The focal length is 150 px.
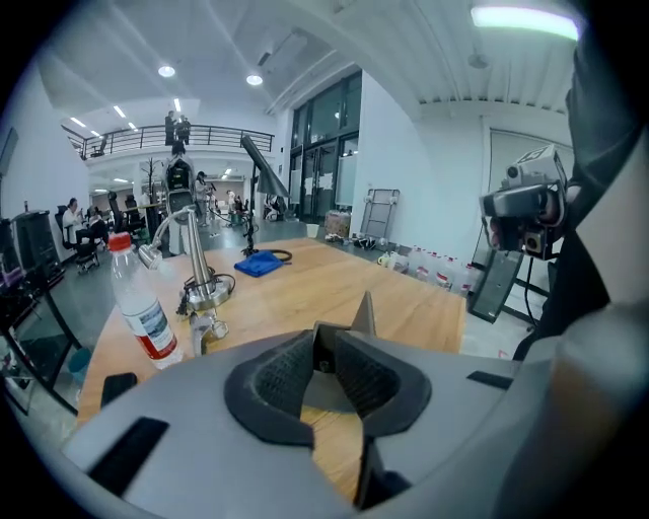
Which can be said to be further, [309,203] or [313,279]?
[309,203]

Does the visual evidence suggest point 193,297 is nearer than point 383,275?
Yes

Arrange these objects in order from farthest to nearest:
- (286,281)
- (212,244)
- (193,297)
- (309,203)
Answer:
(309,203) → (212,244) → (286,281) → (193,297)

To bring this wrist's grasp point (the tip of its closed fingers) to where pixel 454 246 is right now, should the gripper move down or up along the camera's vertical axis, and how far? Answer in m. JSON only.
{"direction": "up", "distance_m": 0.219}

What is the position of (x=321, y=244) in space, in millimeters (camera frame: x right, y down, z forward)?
(-16, -85, 983)

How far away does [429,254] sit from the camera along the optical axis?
2113 mm

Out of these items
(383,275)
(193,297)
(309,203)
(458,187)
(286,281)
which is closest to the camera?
(193,297)

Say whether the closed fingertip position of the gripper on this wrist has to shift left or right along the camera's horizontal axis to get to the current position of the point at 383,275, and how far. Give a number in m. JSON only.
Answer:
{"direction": "right", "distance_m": 0.240}

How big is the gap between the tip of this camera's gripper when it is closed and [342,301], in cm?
32.1

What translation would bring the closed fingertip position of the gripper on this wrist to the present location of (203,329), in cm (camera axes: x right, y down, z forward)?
(-24.7, 9.0, 13.0)

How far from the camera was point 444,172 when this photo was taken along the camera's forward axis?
181.3cm

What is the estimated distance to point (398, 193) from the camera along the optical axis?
95.24 inches

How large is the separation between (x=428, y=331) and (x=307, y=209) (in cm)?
505.3

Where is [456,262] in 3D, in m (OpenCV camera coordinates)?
(1.877, 0.060, 1.774)

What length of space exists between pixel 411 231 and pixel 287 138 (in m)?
5.54

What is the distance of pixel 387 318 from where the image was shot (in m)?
0.36

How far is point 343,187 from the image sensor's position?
375.9 cm

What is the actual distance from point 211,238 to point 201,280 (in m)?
3.18

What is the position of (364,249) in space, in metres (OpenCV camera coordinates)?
(0.726, -0.145, 2.713)

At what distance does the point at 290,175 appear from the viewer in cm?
543.1

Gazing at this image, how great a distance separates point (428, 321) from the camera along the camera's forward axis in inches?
13.57

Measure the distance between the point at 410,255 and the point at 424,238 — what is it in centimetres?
37.1

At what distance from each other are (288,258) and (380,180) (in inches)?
107.84

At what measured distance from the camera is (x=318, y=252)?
2.677 feet

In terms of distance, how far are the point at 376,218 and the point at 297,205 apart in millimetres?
3425

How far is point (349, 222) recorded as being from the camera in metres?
3.41

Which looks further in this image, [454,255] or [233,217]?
[233,217]
